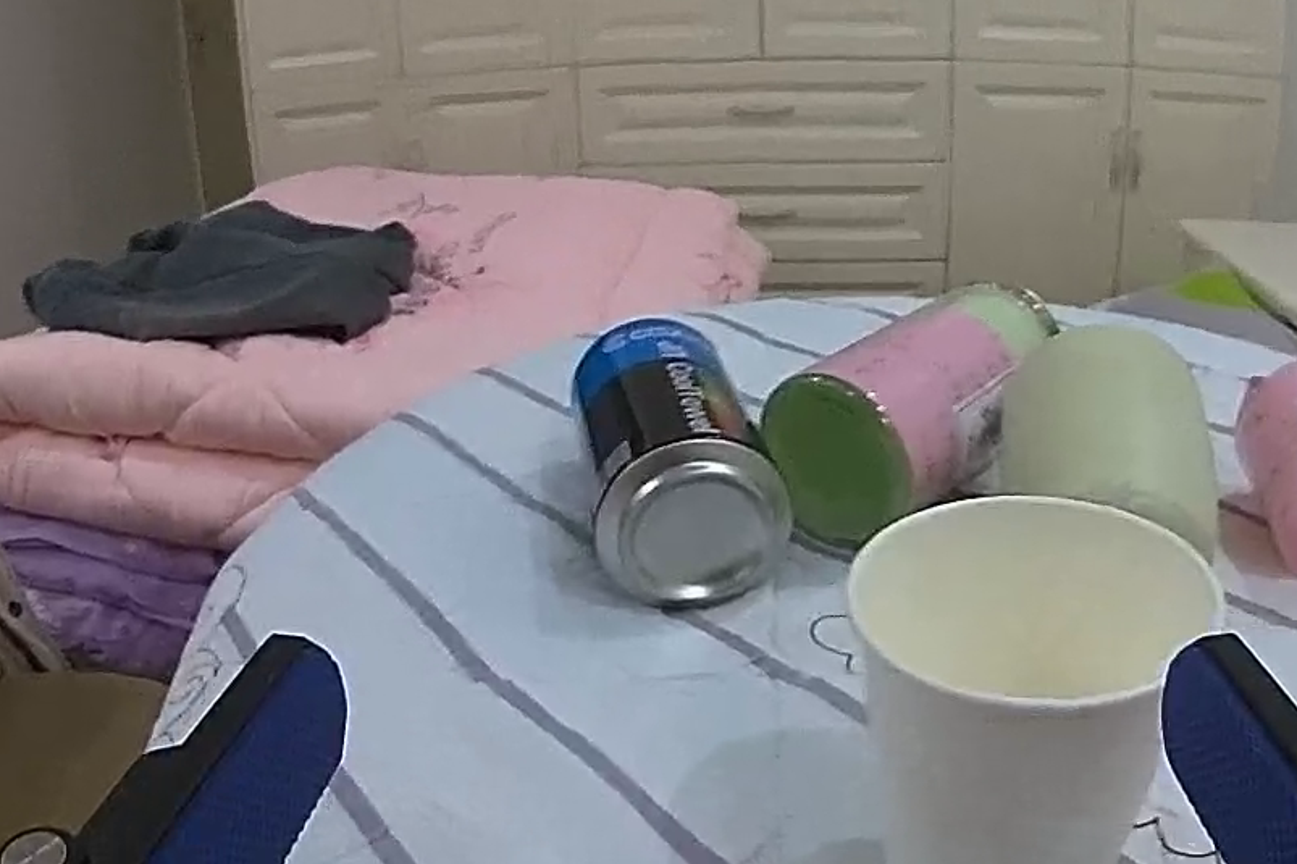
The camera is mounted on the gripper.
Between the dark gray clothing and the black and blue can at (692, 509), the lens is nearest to the black and blue can.
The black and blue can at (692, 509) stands 6 centimeters high.
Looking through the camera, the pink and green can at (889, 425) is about 33 centimeters away.
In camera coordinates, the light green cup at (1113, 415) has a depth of 30 centimeters.
